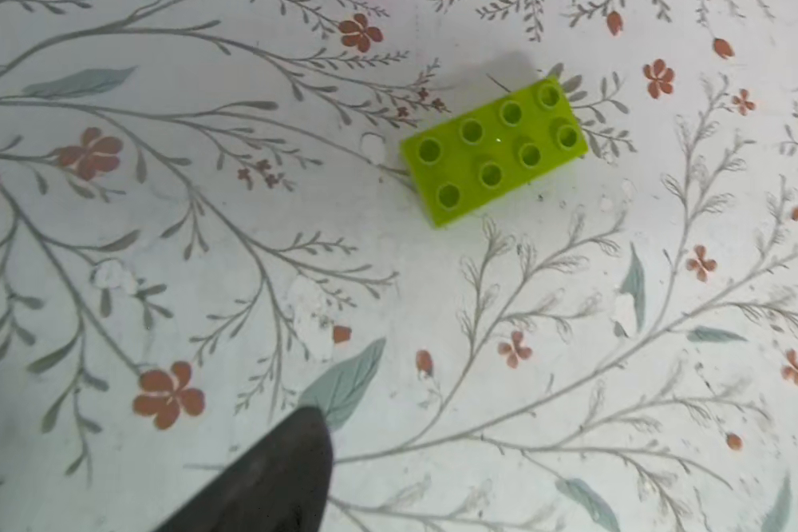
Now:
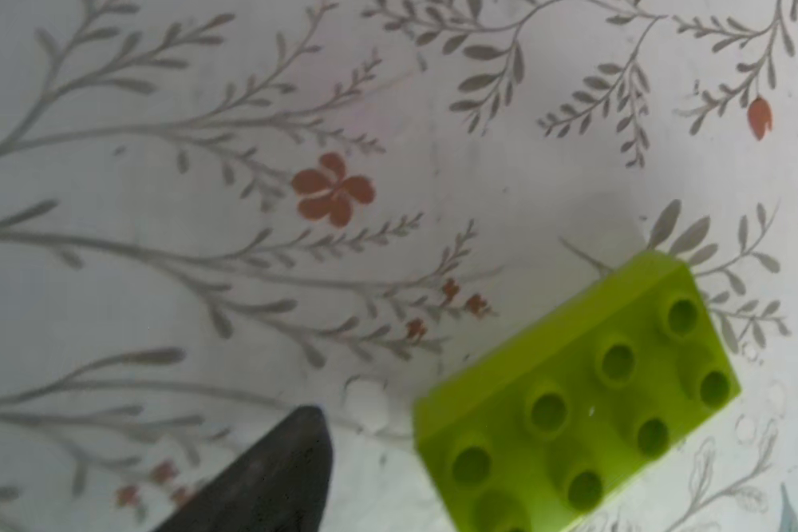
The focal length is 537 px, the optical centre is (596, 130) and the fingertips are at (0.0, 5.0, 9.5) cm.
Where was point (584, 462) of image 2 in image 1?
[491, 161]
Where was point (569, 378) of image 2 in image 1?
[485, 118]
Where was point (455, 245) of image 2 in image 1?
[426, 70]
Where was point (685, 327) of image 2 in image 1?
[552, 102]
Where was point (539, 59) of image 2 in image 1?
out of view
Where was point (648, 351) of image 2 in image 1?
[530, 113]
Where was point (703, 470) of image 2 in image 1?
[577, 223]
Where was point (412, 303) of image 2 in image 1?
[401, 98]
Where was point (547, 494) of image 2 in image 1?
[470, 177]
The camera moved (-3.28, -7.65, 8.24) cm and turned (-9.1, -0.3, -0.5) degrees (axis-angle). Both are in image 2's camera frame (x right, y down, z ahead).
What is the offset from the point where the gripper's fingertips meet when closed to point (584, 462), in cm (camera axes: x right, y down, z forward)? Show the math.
In image 1: (491, 161)
Lens distortion: small
Corrected for the turn = (491, 161) rotated by (9.1, 0.3, 0.5) degrees = (494, 75)
Disparity in y = 75 − 462 = -387 px
Pixels from centre = 75 − 130 = -55 px
Depth = (focal length × move down − pixels from centre × move ahead) ÷ disparity = (537 × (-7.65) − (-55) × 8.24) ÷ (-387) = (-4108.05 − (-453.2)) ÷ (-387) = -3654.85 ÷ (-387) = 9.4 cm
Right of the camera ≈ -0.2 cm
Down from the camera ≈ 5.5 cm
From the fingertips = (right, down, depth) − fingertips = (-0.2, 5.5, 9.4) − (0.0, 5.0, 9.5) = (-0.2, 0.5, -0.1) cm
Between the fingers? yes
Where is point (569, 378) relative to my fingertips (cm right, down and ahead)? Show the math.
In image 1: (485, 118)
Lens distortion: small
Corrected for the turn = (485, 118) rotated by (9.1, 0.3, 0.5) degrees = (487, 31)
Disparity in y = 31 − 378 = -347 px
Pixels from centre = 31 − 130 = -99 px
Depth = (focal length × move down − pixels from centre × move ahead) ÷ disparity = (537 × (-7.65) − (-99) × 8.24) ÷ (-347) = (-4108.05 − (-815.76)) ÷ (-347) = -3292.29 ÷ (-347) = 9.5 cm
Right of the camera ≈ -0.5 cm
Down from the camera ≈ 4.1 cm
From the fingertips = (right, down, depth) − fingertips = (-0.5, 4.1, 9.5) − (0.0, 5.0, 9.5) = (-0.5, -0.9, 0.0) cm
Between the fingers? yes
